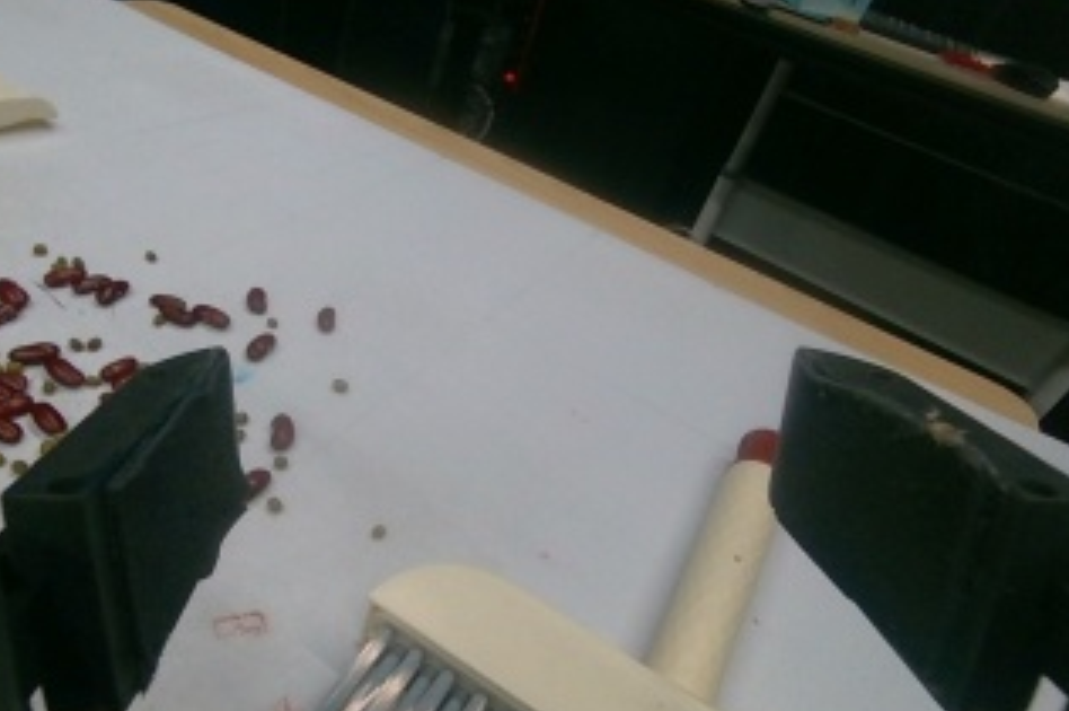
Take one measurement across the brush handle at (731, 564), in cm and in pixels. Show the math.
Real size ≈ 2.1 cm
Endpoints: (696, 552), (756, 573)
Size in the image = √((756 - 696)² + (573 - 552)²) = 64 px
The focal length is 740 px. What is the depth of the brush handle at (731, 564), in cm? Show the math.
Distance = focal length × real size / size in the image = 740 × 2.1 / 64 = 24.3 cm
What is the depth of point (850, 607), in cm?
26.3
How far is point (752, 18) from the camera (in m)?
1.004
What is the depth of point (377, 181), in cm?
44.9
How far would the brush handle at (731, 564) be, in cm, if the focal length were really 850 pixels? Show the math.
Distance = focal length × real size / size in the image = 850 × 2.1 / 64 = 27.9 cm
